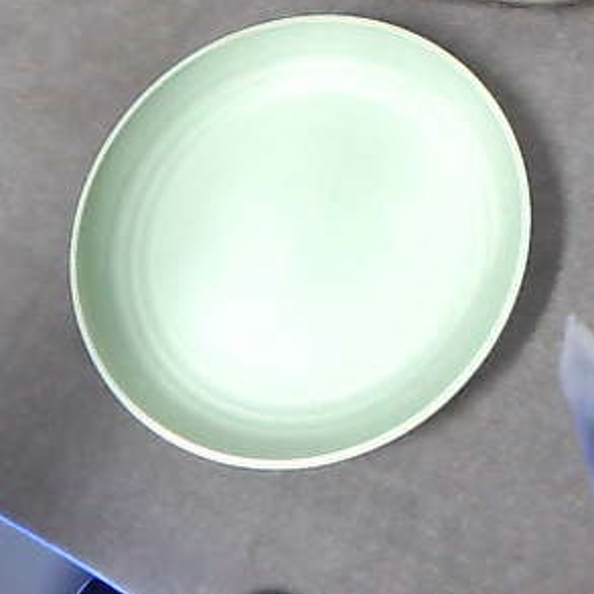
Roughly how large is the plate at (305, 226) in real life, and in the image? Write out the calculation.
Physical size ≈ 19.7 cm
Edge pixels: (131, 411), (470, 73)
Size in the image = √((470 − 131)² + (411 − 73)²) = 479 px
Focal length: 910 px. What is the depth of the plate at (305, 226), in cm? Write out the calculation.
Depth = focal length × physical size / size in the image = 910 × 19.7 / 479 = 37.4 cm
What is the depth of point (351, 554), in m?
0.349
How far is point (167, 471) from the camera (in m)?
0.385
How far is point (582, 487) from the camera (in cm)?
33.2
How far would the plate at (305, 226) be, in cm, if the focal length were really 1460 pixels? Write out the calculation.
Depth = focal length × physical size / size in the image = 1460 × 19.7 / 479 = 60.0 cm
